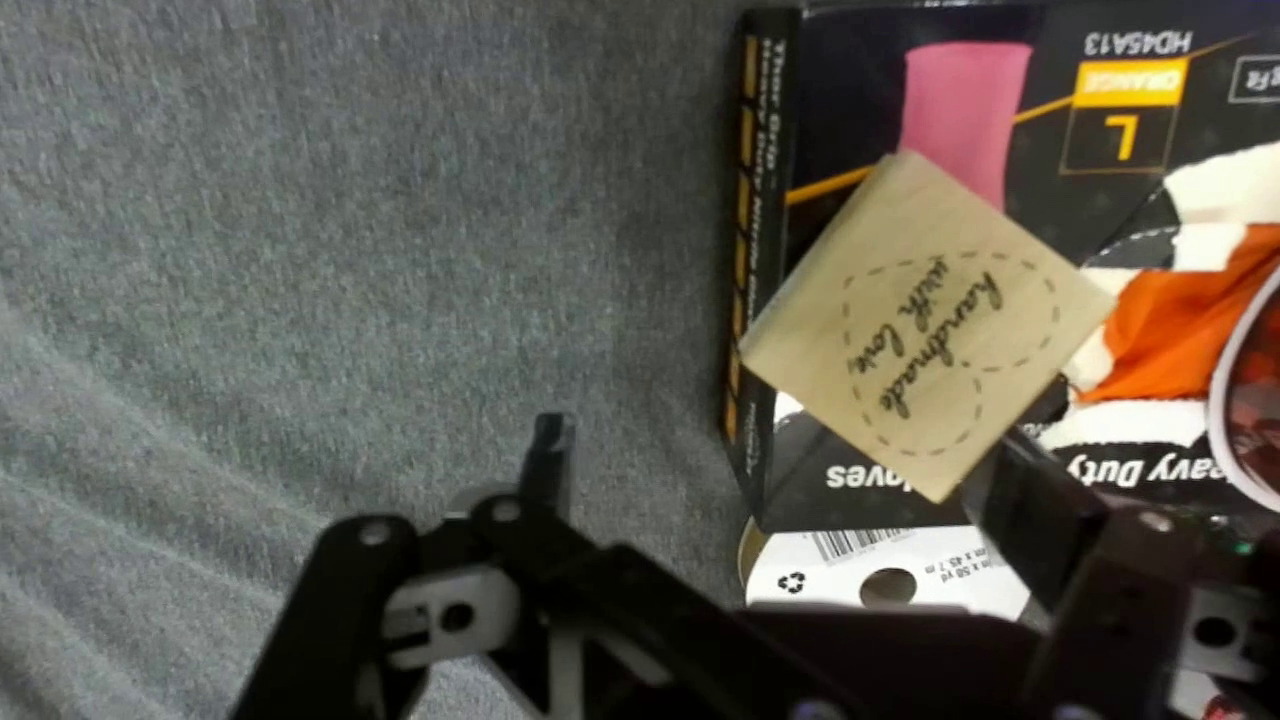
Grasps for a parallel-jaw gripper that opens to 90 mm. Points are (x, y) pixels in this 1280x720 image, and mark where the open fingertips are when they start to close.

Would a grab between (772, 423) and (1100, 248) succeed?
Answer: Yes

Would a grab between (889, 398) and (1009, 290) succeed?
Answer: No

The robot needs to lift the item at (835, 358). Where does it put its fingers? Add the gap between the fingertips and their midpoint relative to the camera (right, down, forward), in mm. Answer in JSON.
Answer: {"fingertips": [[792, 434], [1055, 191]], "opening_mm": 77, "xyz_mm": [62, -9, 167]}

